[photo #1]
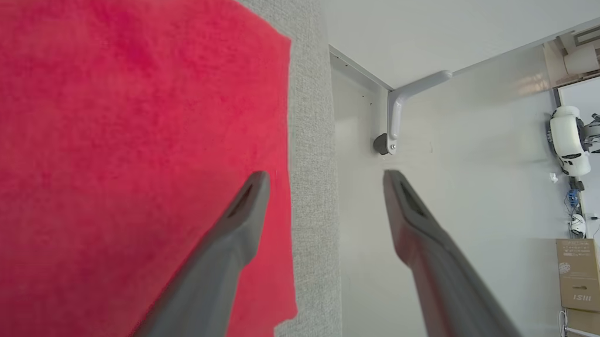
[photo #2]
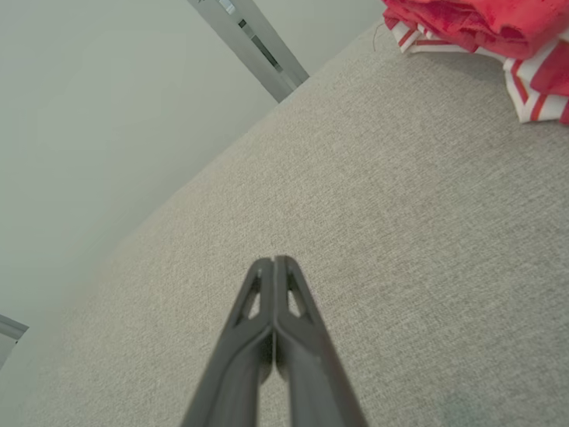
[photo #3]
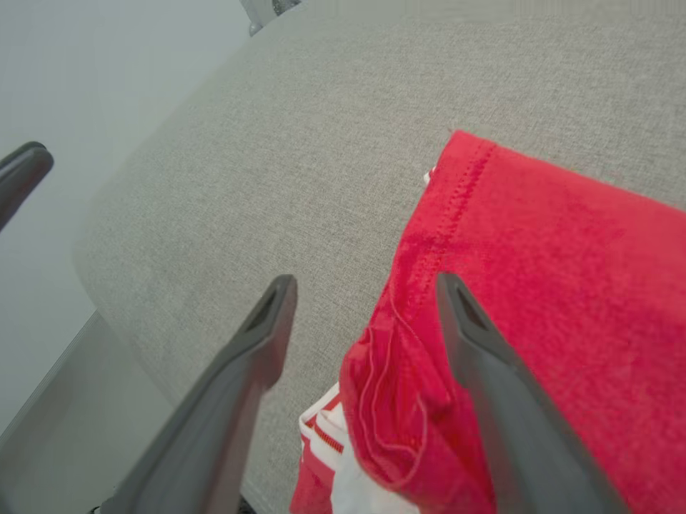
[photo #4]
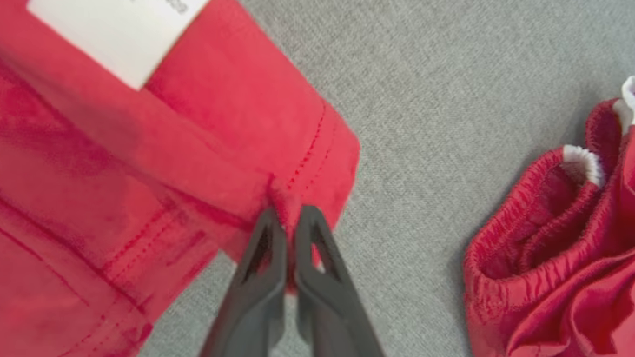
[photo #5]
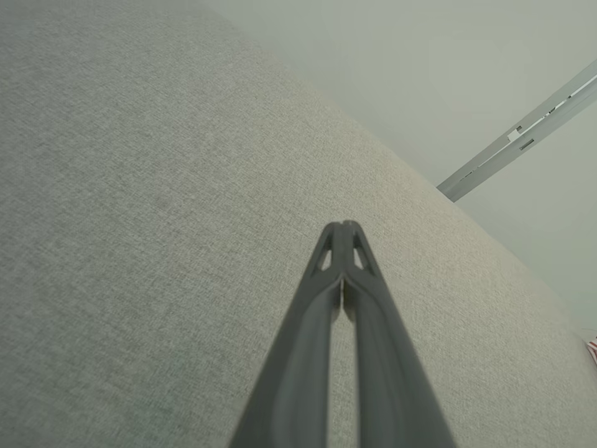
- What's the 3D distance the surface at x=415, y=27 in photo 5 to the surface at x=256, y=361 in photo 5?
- approx. 69.3 cm
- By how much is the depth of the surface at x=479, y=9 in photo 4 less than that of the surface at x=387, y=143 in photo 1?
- 76.3 cm
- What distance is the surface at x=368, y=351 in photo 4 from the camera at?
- approx. 6.5 cm
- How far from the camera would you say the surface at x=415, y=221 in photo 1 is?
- approx. 8.2 cm
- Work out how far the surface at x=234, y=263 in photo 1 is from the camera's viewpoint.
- approx. 7.6 cm
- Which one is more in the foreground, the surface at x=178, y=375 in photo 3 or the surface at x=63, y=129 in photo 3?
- the surface at x=178, y=375 in photo 3
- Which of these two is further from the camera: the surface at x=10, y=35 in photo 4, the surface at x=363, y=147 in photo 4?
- the surface at x=363, y=147 in photo 4
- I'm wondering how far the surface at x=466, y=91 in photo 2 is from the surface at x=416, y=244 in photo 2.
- approx. 10.5 cm
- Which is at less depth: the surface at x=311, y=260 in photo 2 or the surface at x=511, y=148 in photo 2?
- the surface at x=511, y=148 in photo 2
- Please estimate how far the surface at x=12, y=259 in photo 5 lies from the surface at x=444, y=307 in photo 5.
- approx. 29.4 cm
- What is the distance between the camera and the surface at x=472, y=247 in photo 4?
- approx. 19.6 cm
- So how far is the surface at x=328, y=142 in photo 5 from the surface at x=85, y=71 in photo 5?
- approx. 21.2 cm
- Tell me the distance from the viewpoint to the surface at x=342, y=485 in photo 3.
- approx. 13.3 cm
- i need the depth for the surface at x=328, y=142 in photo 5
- approx. 32.7 cm
